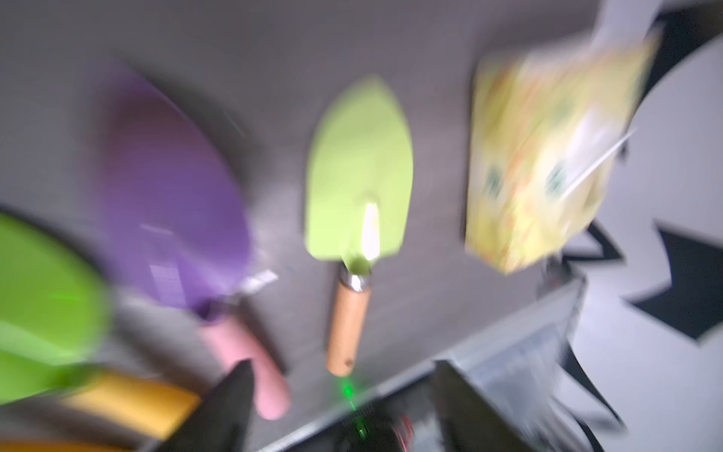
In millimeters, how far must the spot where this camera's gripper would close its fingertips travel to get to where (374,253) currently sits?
93

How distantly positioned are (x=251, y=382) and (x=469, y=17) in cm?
20.7

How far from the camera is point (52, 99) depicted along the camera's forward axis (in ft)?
0.34

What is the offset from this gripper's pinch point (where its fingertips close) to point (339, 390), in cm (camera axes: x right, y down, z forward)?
(-1.1, 9.0, 13.9)

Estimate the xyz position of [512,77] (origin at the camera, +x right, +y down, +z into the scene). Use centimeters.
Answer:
(9.1, -7.9, 14.2)

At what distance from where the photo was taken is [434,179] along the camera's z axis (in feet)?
0.59

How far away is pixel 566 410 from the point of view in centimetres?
39.6

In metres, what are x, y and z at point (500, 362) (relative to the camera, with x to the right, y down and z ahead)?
(0.182, 0.153, 0.308)

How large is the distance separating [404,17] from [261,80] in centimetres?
8.3

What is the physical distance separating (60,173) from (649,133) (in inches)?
16.40

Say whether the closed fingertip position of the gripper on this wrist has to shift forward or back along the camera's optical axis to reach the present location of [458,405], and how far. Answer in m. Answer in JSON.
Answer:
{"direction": "back", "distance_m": 0.018}

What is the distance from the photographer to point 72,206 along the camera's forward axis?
12.0cm

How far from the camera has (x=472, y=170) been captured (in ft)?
0.59

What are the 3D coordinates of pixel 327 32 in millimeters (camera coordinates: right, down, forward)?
(-12, -92, 127)

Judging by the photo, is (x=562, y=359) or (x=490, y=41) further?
(x=562, y=359)

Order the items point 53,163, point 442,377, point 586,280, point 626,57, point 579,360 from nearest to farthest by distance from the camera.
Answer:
point 442,377 < point 53,163 < point 626,57 < point 586,280 < point 579,360

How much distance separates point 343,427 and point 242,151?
0.842ft

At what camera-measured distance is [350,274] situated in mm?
173

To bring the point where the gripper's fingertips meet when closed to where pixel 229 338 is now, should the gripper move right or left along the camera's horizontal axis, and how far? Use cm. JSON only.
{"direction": "left", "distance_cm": 7.1}

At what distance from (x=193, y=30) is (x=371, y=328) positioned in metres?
0.21

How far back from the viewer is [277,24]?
12.0 centimetres

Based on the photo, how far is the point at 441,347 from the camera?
0.856 feet

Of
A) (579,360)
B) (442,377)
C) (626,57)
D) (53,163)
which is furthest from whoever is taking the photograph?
(579,360)

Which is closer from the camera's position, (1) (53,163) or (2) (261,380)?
(1) (53,163)

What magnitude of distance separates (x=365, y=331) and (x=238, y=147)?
0.16 m

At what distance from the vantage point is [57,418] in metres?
0.16

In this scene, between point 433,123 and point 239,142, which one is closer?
point 239,142
